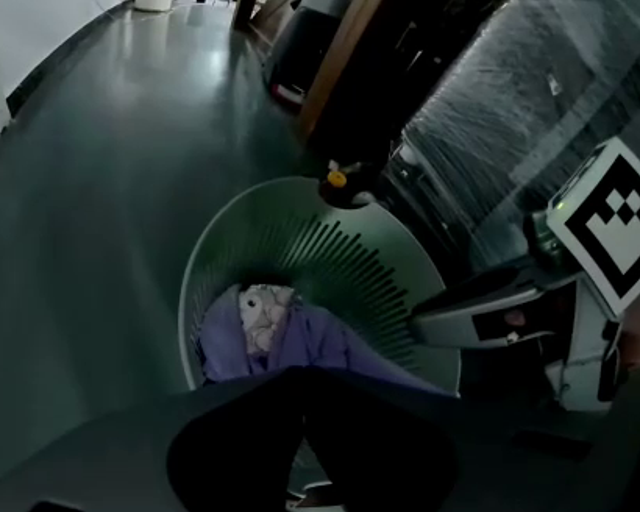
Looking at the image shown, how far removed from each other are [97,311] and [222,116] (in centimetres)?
80.8

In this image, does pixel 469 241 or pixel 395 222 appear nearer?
pixel 395 222

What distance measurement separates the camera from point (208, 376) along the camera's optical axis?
0.290 meters

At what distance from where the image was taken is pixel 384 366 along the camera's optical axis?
0.306 m

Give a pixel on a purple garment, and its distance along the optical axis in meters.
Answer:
[277, 352], 0.307 meters

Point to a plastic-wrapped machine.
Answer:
[584, 64]

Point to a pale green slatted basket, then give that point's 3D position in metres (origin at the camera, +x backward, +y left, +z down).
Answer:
(350, 250), at (-0.416, -0.054, -0.010)

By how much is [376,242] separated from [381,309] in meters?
0.125

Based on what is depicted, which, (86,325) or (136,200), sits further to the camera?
(136,200)

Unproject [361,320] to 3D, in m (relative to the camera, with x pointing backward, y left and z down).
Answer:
(-0.465, -0.084, 0.130)

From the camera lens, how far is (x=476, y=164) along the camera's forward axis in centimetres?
43.2

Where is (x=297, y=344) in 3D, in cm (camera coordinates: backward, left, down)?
(-31.2, 3.0, 12.2)

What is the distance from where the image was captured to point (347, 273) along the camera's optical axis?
17.79 inches

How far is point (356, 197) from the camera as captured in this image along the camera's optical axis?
736 mm

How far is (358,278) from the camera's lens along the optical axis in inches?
17.37

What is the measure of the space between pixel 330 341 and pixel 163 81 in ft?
4.033

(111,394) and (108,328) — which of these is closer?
(111,394)

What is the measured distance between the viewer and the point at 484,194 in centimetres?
43.2

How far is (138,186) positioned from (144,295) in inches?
12.09

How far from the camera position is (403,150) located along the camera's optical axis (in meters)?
0.569
